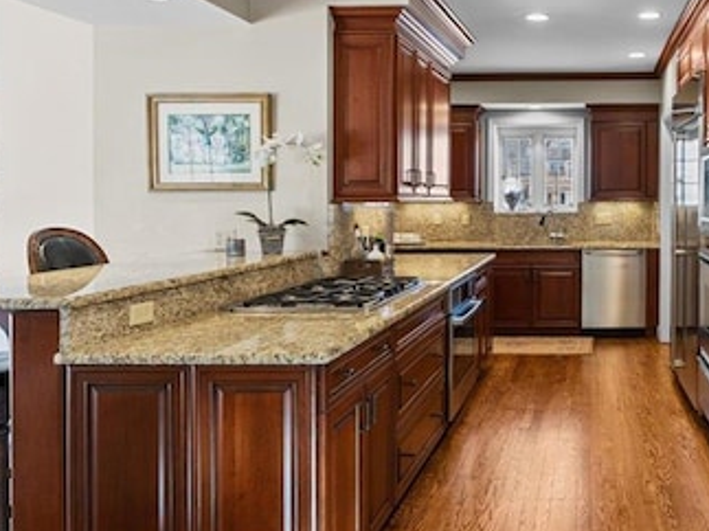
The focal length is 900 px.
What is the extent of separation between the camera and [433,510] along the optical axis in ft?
12.6

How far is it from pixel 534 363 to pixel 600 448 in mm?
2592

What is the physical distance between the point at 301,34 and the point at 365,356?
225 centimetres

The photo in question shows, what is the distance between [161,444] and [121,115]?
264 cm

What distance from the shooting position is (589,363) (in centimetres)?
732

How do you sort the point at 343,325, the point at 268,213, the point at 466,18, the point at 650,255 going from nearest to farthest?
the point at 343,325 < the point at 268,213 < the point at 466,18 < the point at 650,255

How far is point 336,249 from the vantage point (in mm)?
4913

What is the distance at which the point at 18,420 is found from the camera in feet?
8.41

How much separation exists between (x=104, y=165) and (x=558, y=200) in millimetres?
5650

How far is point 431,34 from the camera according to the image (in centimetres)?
546

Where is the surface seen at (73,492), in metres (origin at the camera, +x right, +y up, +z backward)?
(-0.80, -0.64, -2.57)

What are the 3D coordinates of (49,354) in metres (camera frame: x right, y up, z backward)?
(-0.86, -0.25, -2.54)

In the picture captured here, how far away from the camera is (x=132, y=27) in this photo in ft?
15.4

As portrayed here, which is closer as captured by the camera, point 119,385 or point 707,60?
point 119,385

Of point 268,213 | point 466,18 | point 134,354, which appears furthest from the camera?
point 466,18

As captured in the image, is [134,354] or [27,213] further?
[27,213]

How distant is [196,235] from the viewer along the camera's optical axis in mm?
4816

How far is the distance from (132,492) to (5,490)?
1.85 ft

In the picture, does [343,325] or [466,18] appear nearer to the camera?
[343,325]

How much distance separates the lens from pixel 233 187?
4.75 metres

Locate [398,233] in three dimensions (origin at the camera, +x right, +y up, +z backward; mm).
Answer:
(442, 330, -9100)

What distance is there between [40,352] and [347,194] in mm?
2488

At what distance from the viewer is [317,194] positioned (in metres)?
4.70
